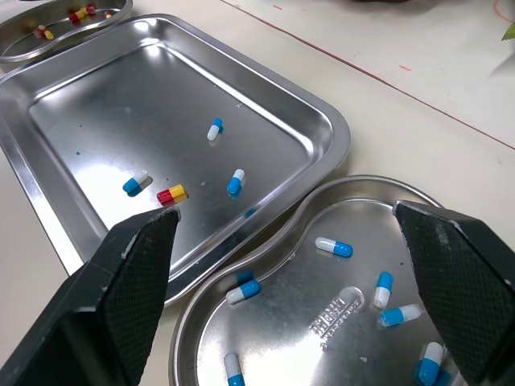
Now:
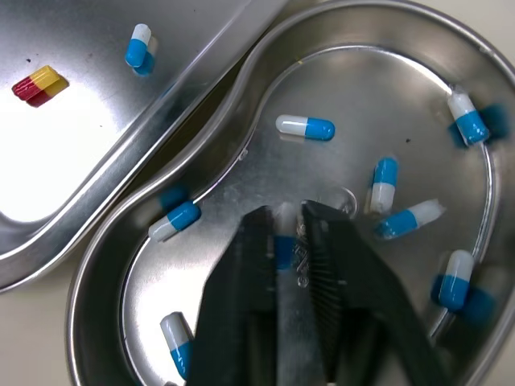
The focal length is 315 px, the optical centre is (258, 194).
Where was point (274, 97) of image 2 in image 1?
[316, 224]
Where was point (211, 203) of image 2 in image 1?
[267, 284]
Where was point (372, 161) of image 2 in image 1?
[376, 273]
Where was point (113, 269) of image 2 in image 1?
[200, 315]
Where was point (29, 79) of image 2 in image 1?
[168, 190]
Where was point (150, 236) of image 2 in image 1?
[226, 298]
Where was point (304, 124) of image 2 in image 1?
[333, 244]
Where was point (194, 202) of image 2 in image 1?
[258, 281]
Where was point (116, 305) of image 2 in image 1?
[196, 341]
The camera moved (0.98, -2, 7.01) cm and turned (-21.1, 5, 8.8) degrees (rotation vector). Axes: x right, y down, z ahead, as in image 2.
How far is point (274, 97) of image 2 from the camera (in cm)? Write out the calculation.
Same point in image 1: (316, 224)
Lens distortion: small
Corrected for the turn = (316, 224) rotated by (21.1, -5, -8.8) degrees = (284, 99)
Shift in x = 284 - 274 = 10 px
Pixels from centre = 284 - 258 = 26 px
Depth = (focal length · move right - pixels from centre · move ahead) / shift = (315 · 0.98 - 26 · 7.01) / 10 = (308.7 - 182.26) / 10 = 126.44 / 10 = 12.6 cm
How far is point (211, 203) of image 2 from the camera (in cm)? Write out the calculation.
Same point in image 1: (267, 284)
Lens distortion: small
Corrected for the turn = (267, 284) rotated by (21.1, -5, -8.8) degrees = (244, 166)
Shift in y = 166 - 203 = -37 px
Pixels from centre = 166 - 194 = -28 px
Depth = (focal length · move down - pixels from centre · move ahead) / shift = (315 · (-2) - (-28) · 7.01) / (-37) = (-630 - (-196.28)) / (-37) = -433.72 / (-37) = 11.7 cm
